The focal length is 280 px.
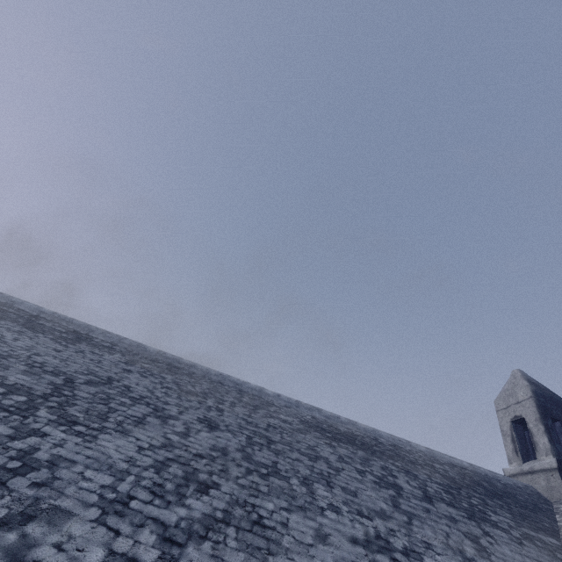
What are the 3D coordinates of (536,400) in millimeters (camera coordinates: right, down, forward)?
(8532, 4009, 9398)

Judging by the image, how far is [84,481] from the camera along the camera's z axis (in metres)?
3.76

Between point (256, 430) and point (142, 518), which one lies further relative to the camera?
point (256, 430)

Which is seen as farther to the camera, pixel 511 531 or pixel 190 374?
pixel 190 374

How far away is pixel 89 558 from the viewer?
2961mm

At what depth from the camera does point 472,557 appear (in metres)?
4.79

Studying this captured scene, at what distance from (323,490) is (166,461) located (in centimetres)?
286

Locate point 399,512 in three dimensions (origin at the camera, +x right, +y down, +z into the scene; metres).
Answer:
(2.23, 4.33, 5.26)

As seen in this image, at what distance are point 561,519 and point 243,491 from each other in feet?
26.7

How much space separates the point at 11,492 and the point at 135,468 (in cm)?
139

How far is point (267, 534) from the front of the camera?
3.92m

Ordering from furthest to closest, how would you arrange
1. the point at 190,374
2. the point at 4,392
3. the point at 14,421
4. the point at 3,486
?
the point at 190,374 → the point at 4,392 → the point at 14,421 → the point at 3,486

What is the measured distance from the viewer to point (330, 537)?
4.21 metres

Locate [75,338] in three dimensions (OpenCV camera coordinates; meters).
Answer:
(-6.01, 1.69, 8.23)

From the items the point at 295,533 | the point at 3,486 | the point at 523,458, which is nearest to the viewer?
the point at 3,486

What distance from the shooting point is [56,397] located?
5.30 m

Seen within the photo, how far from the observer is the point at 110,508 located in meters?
3.53

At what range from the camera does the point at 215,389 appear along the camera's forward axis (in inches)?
311

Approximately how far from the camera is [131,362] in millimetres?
7891

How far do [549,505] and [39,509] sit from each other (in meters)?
11.4

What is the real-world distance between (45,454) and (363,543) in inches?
192

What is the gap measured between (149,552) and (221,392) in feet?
15.3

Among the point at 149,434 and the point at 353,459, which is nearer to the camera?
the point at 149,434
